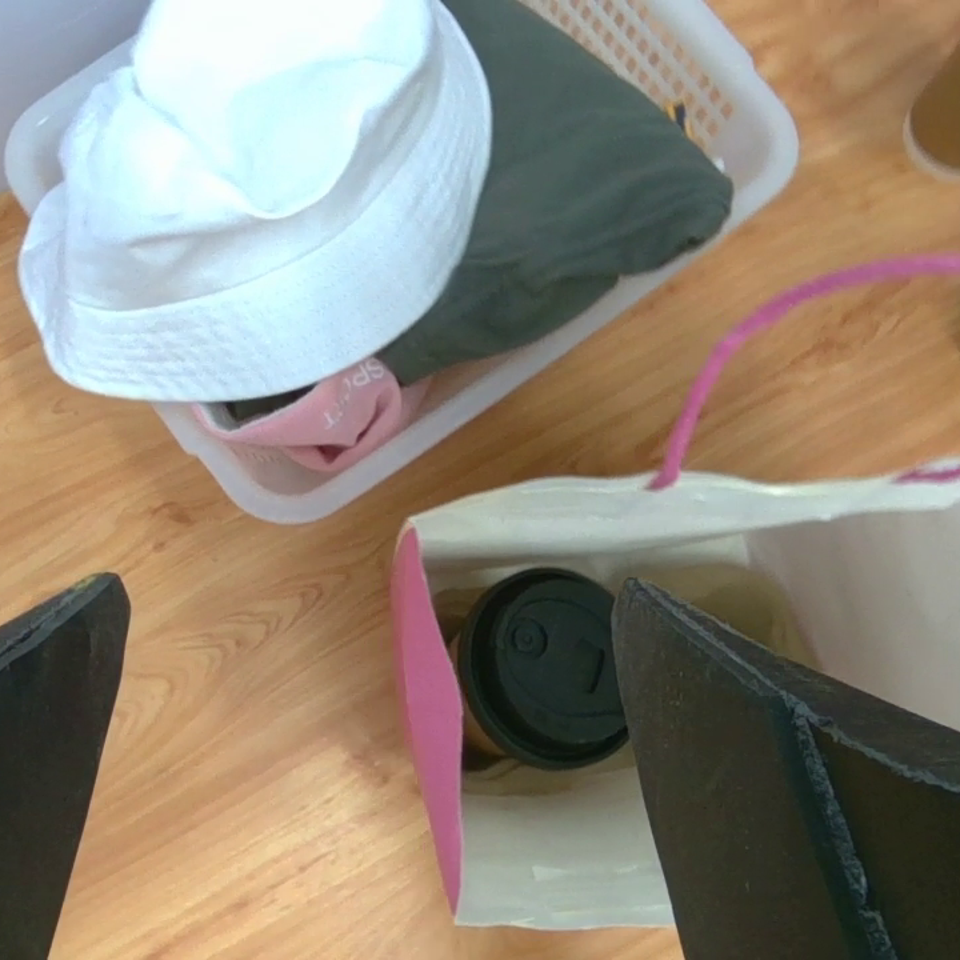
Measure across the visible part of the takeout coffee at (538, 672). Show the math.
Real size ≈ 8.8 cm
Edge pixels: (528, 569), (549, 770)
Size in pixels = √((549 - 528)² + (770 - 569)²) = 202 px
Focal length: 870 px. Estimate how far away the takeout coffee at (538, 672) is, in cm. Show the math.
Depth = focal length · real size / size in pixels = 870 · 8.8 / 202 = 37.9 cm
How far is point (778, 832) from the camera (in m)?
0.09
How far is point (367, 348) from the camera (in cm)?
38.8
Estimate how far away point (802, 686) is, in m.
0.10
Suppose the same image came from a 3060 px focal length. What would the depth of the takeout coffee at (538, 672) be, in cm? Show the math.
Depth = focal length · real size / size in pixels = 3060 · 8.8 / 202 = 133.3 cm
